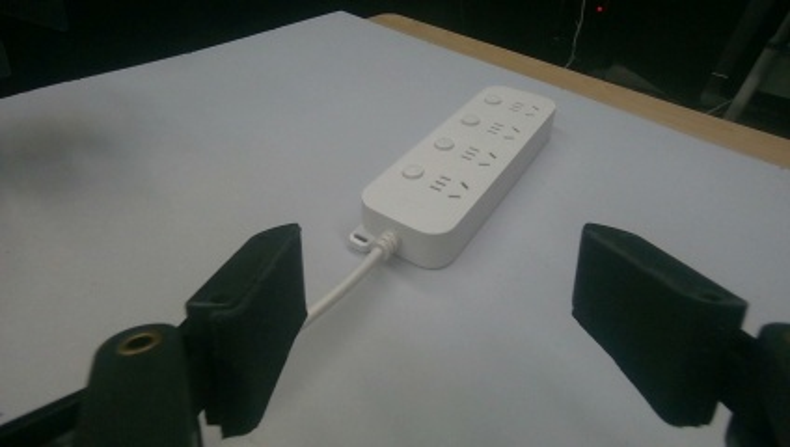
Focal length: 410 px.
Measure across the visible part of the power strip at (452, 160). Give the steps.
Actual size ≈ 7.3 cm
Opposite edges: (425, 139), (502, 200)
Size in pixels = √((502 - 425)² + (200 - 139)²) = 98 px
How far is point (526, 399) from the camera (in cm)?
19.5
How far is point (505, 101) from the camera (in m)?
0.351
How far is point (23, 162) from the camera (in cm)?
34.3
